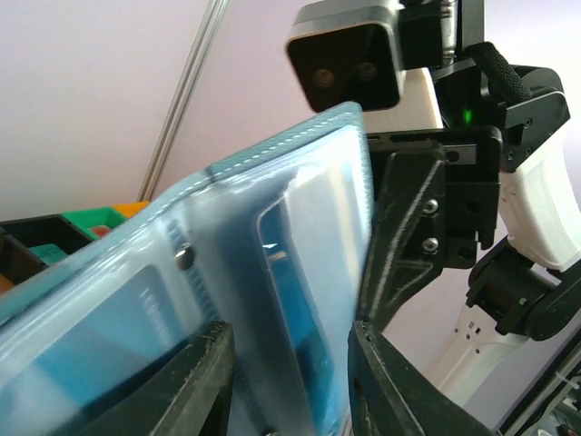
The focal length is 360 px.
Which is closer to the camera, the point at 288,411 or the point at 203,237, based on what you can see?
the point at 203,237

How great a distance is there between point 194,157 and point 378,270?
2.767 feet

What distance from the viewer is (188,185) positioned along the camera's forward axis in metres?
0.09

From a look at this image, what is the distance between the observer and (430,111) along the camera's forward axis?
6.68 inches

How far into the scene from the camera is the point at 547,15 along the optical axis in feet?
2.03

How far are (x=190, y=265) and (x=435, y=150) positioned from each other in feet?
0.39

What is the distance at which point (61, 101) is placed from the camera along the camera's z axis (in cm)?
63.2

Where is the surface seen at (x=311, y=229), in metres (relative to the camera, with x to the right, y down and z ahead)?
(0.007, 0.004, 0.101)

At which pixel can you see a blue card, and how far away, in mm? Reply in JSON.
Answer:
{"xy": [295, 318], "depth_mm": 101}

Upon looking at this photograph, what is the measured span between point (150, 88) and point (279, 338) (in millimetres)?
826

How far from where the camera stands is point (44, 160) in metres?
0.67

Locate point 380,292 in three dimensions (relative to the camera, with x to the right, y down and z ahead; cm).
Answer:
(3.2, 2.7, 12.3)

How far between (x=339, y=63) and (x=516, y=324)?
1.230 feet

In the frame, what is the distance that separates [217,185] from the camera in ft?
0.28

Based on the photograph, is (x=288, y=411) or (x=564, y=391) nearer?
(x=288, y=411)

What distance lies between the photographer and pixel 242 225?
89 millimetres

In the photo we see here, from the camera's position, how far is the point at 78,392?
0.07m

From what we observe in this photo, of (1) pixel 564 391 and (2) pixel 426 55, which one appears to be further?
(1) pixel 564 391
